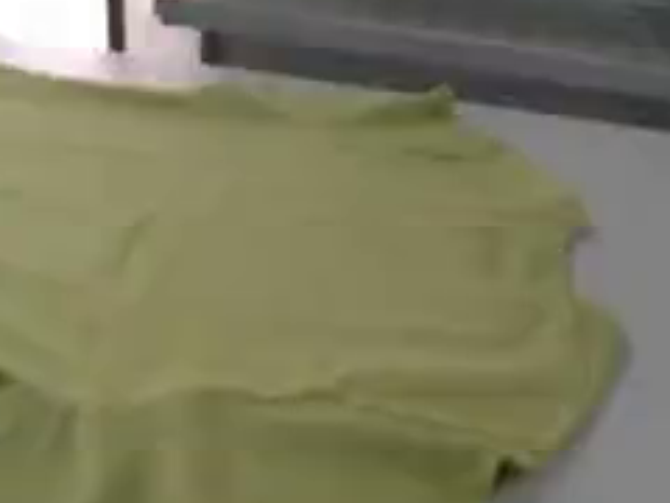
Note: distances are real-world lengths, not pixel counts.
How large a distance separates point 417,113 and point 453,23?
663 millimetres

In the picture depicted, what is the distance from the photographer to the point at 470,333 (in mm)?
392

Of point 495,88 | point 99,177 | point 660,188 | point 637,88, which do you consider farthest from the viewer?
point 495,88

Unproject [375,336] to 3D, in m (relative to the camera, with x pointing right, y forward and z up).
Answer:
(0.018, 0.385, -0.036)

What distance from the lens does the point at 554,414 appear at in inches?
13.38

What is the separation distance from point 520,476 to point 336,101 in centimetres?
41.5

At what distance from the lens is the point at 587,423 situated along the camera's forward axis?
0.343 m

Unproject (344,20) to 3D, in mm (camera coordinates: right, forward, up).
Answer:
(17, 1258, 298)

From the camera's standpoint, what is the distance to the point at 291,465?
0.987 ft

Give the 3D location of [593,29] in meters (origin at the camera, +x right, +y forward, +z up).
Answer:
(0.381, 1.363, 0.323)

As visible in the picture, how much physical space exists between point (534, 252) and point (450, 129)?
0.202 meters

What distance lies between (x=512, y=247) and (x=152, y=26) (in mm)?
1425

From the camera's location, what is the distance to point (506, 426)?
32.9 cm

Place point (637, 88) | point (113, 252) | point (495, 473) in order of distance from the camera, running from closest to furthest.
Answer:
point (495, 473) → point (113, 252) → point (637, 88)

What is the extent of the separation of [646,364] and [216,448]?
0.193 m

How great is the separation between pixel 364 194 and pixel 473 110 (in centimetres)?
22.1

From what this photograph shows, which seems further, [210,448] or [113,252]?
[113,252]

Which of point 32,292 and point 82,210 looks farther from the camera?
point 82,210

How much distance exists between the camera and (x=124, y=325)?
38.0 cm

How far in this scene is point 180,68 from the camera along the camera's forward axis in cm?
73.7

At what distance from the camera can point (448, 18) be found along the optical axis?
132.7 centimetres

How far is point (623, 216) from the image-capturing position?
54.4 cm

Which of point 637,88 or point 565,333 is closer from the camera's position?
point 565,333
